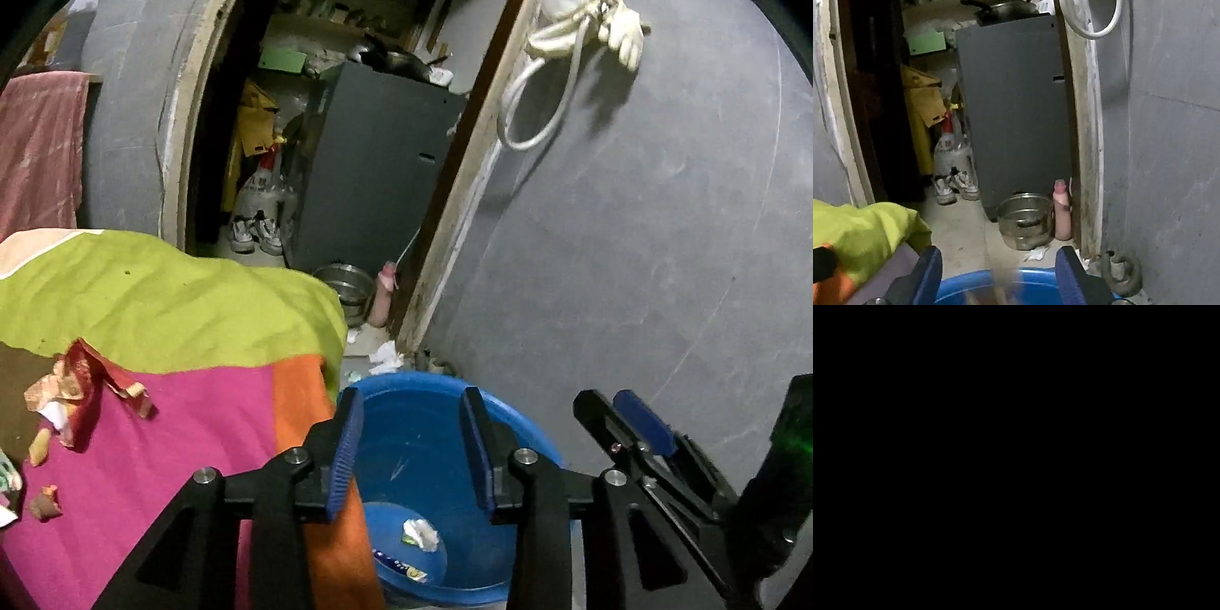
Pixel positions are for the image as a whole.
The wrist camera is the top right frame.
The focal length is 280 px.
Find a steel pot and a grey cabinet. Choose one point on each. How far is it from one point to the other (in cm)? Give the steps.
Steel pot: pixel (1025, 220), depth: about 98.4 cm
Grey cabinet: pixel (1015, 105), depth: about 107.0 cm
Difference in the image plane: about 44.0 cm
Depth difference = 107.0 - 98.4 = 8.6 cm
Total distance = sqrt(difference in the image plane^2 + depth difference^2) = sqrt(44.0^2 + 8.6^2) = 44.8 cm
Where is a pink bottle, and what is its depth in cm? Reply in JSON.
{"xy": [1062, 211], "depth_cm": 100.6}
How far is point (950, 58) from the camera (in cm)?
172.2
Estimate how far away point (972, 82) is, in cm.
102.1
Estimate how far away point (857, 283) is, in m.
0.21
